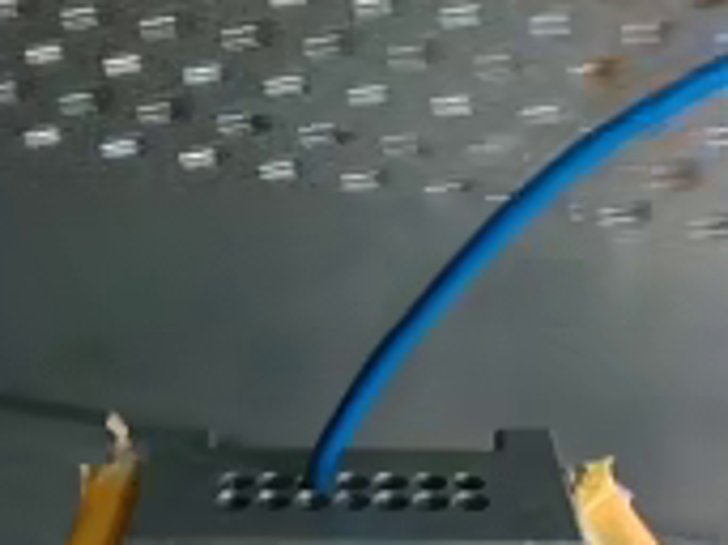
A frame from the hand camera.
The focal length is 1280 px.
Input: What's the z-distance of pixel (236, 108) from the camera? Use cm. Roughly is fine.
Output: roughly 30 cm
Input: Work out how far pixel (117, 347) is from the camera's viewpoint. Use cm. Roughly is fine.
Output: roughly 32 cm
Input: Is distance camera to pixel (291, 91) smaller than 20 cm?
Output: no
Input: Camera-to-pixel (151, 176) range? Use cm. Roughly is fine.
Output: roughly 31 cm
Input: More than 40 cm between the camera and pixel (478, 176)?
Output: no
Input: need distance pixel (478, 176) to pixel (117, 347)
Use cm. Roughly is fine.
Output: roughly 10 cm
